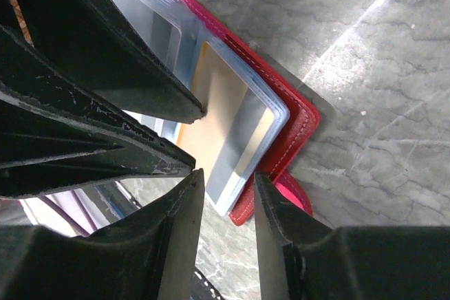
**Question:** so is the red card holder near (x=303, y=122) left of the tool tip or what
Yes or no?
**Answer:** no

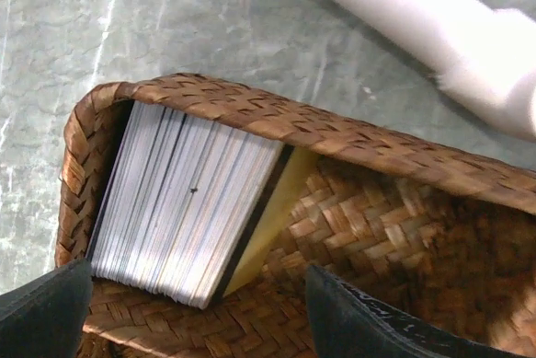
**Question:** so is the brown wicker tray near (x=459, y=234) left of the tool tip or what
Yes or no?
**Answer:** no

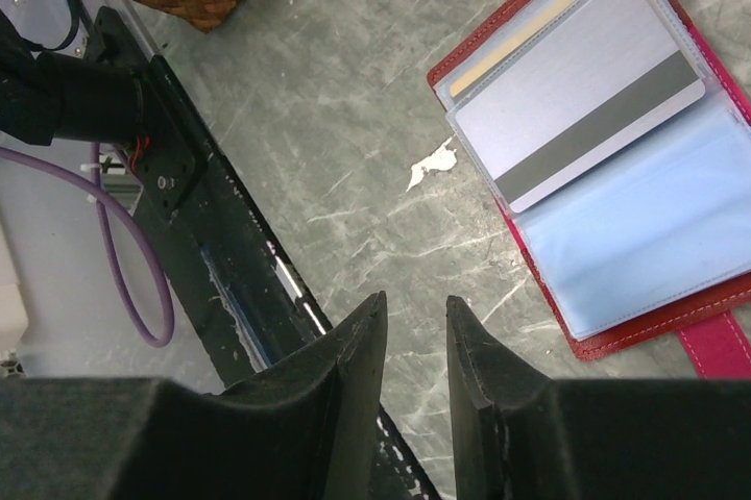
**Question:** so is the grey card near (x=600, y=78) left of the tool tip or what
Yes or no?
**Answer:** no

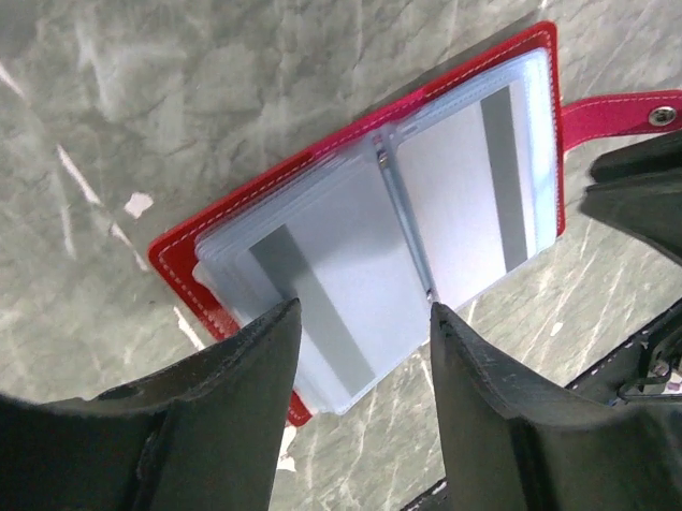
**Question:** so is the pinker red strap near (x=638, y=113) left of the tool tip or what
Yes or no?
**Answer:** no

